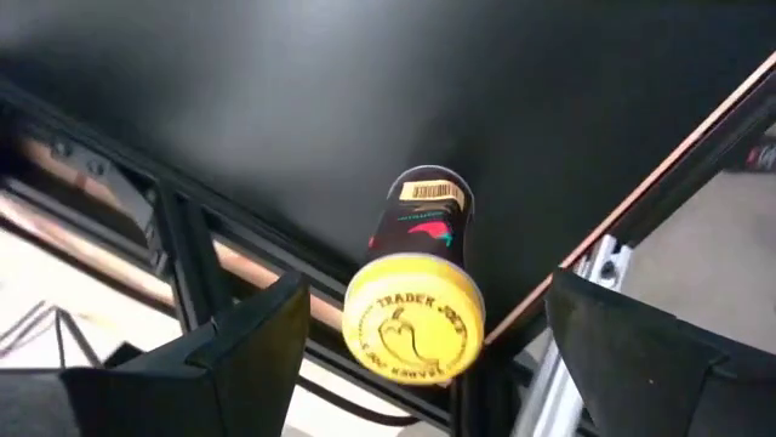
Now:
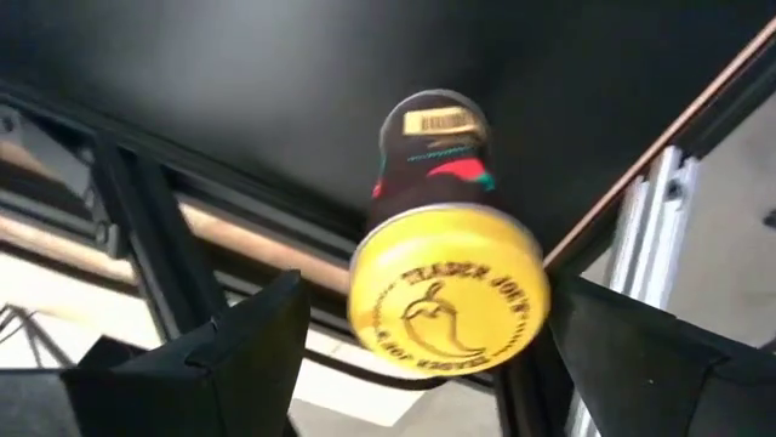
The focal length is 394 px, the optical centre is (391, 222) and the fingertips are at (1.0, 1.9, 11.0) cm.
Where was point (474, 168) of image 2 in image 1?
[441, 228]
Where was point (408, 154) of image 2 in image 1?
[399, 215]
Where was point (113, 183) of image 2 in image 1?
[167, 220]
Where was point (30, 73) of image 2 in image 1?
[121, 131]
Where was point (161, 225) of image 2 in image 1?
[198, 256]
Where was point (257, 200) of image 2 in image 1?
[273, 244]
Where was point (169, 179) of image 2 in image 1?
[207, 220]
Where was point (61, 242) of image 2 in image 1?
[120, 263]
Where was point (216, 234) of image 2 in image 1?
[238, 268]
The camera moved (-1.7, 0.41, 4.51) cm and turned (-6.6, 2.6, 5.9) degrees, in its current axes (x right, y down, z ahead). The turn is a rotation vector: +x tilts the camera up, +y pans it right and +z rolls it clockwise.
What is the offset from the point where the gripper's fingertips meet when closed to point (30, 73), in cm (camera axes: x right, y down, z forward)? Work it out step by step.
Match in image 1: (121, 131)
Lens distortion: small
Without the rotation = (121, 131) rotated by (6.6, -2.6, -5.9) degrees = (74, 109)
Disparity in x = 74 - 30 = 44 px
Pixels from centre = 74 - 391 = -317 px
Depth = (focal length × move right - pixels from centre × move ahead) / disparity = (394 × (-1.7) - (-317) × 4.51) / 44 = (-669.8 - (-1429.67)) / 44 = 759.87 / 44 = 17.3 cm
Right of the camera ≈ -16.0 cm
Down from the camera ≈ -6.6 cm
Offset = (right, down, depth) - fingertips = (-16.0, -6.6, 17.3) - (1.0, 1.9, 11.0) = (-17.0, -8.5, 6.3) cm
If I closed now, would that point be between the fingertips? no
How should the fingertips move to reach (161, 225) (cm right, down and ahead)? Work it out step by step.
Match in image 1: (198, 256)
Lens distortion: small
Without the rotation = (198, 256) rotated by (6.6, -2.6, -5.9) degrees = (179, 232)
Disparity in x = 179 - 161 = 18 px
Pixels from centre = 179 - 391 = -212 px
Depth = (focal length × move right - pixels from centre × move ahead) / disparity = (394 × (-1.7) - (-212) × 4.51) / 18 = (-669.8 - (-956.12)) / 18 = 286.32 / 18 = 15.9 cm
Right of the camera = (x - centre x) × depth / focal length = (161 - 391) × 15.9 / 394 = -9.3 cm
Down from the camera = (y - centre y) × depth / focal length = (225 - 222) × 15.9 / 394 = 0.1 cm
Offset = (right, down, depth) - fingertips = (-9.3, 0.1, 15.9) - (1.0, 1.9, 11.0) = (-10.3, -1.8, 4.9) cm
If I closed now, would that point be between the fingertips? no
